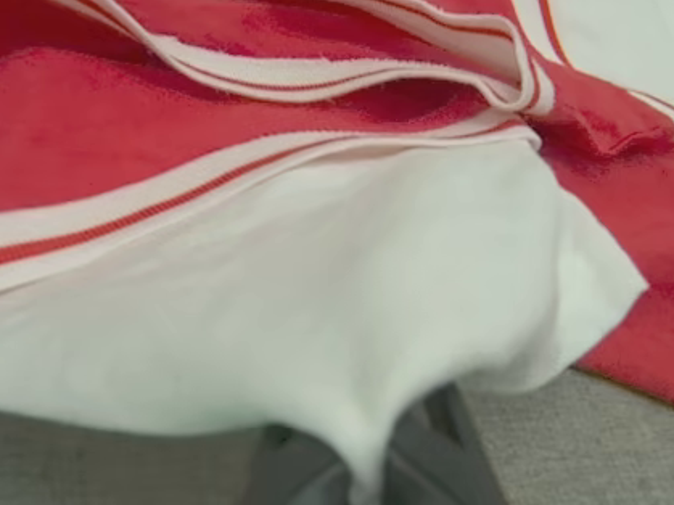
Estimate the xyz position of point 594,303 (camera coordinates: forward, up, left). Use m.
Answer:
(0.159, -0.010, -0.053)

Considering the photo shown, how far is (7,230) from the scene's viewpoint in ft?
0.471

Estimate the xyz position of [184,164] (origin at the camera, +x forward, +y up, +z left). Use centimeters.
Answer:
(17.0, 1.9, 3.3)

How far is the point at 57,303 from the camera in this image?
5.06 inches

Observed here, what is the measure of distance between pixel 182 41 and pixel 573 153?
12.1 cm

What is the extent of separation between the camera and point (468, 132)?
0.715 feet

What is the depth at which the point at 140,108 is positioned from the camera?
0.180m

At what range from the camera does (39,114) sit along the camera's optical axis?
16.5cm

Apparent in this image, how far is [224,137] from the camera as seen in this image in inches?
7.14

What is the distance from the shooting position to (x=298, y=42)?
22.2 centimetres

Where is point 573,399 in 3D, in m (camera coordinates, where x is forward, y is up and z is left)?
(0.194, -0.037, -0.059)

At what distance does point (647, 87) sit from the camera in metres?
0.300

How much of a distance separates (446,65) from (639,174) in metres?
0.075

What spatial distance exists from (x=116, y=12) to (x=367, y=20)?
8.0 centimetres

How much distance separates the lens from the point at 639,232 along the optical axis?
0.740 feet
